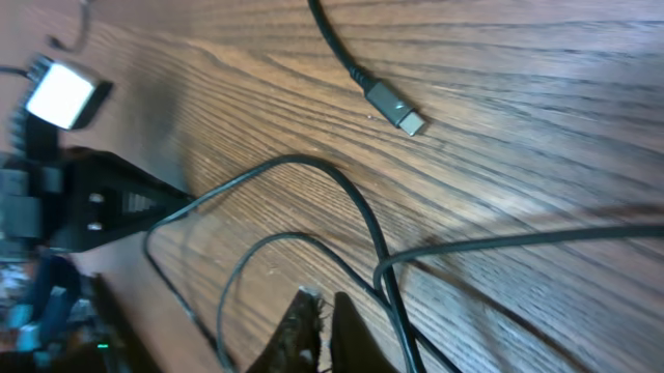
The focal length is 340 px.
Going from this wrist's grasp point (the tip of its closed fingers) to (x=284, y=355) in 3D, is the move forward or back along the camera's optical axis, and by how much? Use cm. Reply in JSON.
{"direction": "back", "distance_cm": 3.5}

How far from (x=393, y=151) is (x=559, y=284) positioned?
0.078 m

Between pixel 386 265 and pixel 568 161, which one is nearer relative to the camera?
pixel 568 161

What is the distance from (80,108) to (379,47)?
0.666 ft

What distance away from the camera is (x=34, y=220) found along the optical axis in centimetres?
20.8

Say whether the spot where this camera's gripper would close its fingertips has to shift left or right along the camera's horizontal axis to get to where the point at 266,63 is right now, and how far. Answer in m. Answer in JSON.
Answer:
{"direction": "left", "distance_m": 0.037}

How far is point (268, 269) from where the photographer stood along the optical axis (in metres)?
0.224

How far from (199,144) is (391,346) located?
0.647 ft

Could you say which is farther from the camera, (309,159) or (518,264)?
(309,159)

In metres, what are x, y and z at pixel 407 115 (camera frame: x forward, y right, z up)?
(0.133, 0.031, 0.028)

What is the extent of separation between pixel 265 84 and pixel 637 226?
17.9 cm

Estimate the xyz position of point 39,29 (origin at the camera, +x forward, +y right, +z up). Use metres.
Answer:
(0.571, -0.495, 0.266)

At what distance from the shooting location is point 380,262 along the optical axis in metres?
0.154

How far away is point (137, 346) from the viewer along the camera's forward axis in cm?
41.5

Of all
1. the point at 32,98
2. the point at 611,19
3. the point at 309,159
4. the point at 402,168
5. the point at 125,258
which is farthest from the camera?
the point at 125,258

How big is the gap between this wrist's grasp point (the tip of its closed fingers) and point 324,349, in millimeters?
119

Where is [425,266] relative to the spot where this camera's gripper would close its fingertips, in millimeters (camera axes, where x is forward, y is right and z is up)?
(51, 42, -1)

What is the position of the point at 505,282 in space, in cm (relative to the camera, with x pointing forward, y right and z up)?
(12.4, 6.6, -3.6)

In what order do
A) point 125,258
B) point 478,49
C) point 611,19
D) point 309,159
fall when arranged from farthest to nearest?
point 125,258
point 309,159
point 478,49
point 611,19

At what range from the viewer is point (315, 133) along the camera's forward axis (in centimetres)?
17.8

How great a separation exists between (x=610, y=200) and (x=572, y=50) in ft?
0.155

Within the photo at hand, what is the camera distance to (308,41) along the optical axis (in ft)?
0.564

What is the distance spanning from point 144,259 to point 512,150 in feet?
1.293

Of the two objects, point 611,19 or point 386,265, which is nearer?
point 611,19

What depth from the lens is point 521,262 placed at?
0.394 feet

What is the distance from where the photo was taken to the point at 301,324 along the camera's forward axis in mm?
71

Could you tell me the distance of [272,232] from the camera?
0.704 feet
